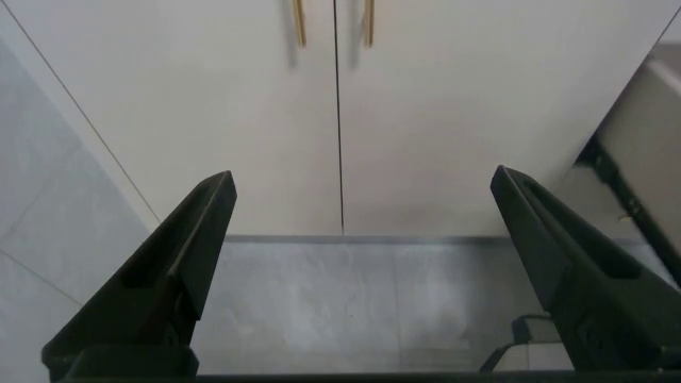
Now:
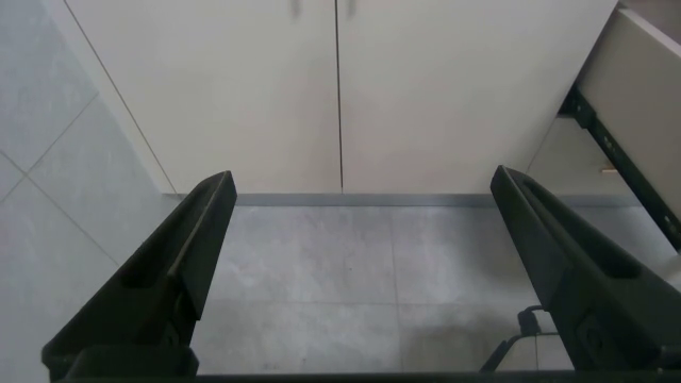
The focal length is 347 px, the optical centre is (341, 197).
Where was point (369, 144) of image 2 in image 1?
[372, 190]
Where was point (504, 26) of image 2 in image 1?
[521, 78]
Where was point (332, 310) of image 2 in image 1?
[332, 361]
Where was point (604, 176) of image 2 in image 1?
[622, 223]
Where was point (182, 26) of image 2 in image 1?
[168, 77]
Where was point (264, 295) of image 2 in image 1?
[261, 344]
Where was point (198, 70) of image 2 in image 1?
[187, 120]
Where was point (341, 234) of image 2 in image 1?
[341, 275]
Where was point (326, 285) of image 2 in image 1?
[326, 333]
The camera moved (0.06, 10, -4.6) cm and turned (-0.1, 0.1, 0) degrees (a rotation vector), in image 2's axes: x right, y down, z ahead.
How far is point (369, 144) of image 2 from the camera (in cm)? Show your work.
Same point in image 1: (372, 190)
Lens distortion: small
With the camera's turn undone = (372, 190) rotated by (0.1, -0.1, 0) degrees = (371, 189)
Disparity in y = 189 - 144 = 45 px
Pixels from centre = 189 - 197 = -8 px
Depth = (focal length * move down - pixels from centre * move ahead) / disparity = (347 * 10 - (-8) * (-4.6)) / 45 = (3470 - 36.8) / 45 = 3433.2 / 45 = 76.3 cm
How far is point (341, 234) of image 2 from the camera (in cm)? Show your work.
Same point in image 1: (341, 275)
Lens distortion: small
With the camera's turn undone = (341, 275) rotated by (0.1, -0.1, 0) degrees = (340, 274)
Disparity in y = 274 - 234 = 40 px
Pixels from centre = 274 - 197 = 77 px
Depth = (focal length * move down - pixels from centre * move ahead) / disparity = (347 * 10 - 77 * (-4.6)) / 40 = (3470 - (-354.2)) / 40 = 3824.2 / 40 = 95.6 cm
